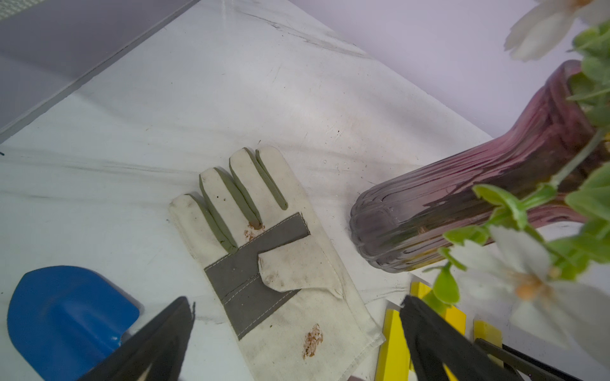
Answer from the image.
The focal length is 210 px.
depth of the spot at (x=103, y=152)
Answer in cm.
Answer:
Relative to the camera, the spot at (x=103, y=152) sits at a depth of 23.3 cm.
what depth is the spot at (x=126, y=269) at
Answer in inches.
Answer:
The distance between the lens and the spot at (x=126, y=269) is 8.0 in.
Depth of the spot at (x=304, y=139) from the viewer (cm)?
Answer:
From where the picture was taken, the spot at (x=304, y=139) is about 32.1 cm away.
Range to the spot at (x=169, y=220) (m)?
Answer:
In this image, the depth of the spot at (x=169, y=220) is roughly 0.228 m.
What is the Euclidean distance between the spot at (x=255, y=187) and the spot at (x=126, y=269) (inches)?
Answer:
distance from the spot at (x=255, y=187) to the spot at (x=126, y=269) is roughly 5.7 in
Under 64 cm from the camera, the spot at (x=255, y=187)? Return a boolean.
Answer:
True
